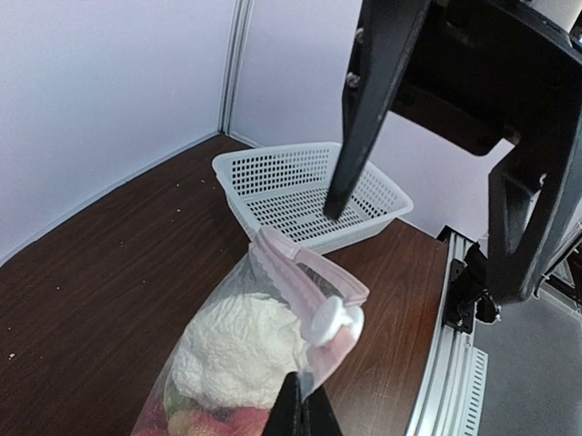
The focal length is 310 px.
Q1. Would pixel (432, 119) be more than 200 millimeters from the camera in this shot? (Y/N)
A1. N.

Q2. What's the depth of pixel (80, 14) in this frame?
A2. About 336 millimeters.

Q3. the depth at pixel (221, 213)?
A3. About 605 millimeters.

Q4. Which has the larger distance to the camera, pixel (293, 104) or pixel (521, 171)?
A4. Pixel (293, 104).

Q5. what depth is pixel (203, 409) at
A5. About 180 millimeters.

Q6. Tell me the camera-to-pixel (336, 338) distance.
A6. About 84 millimeters.

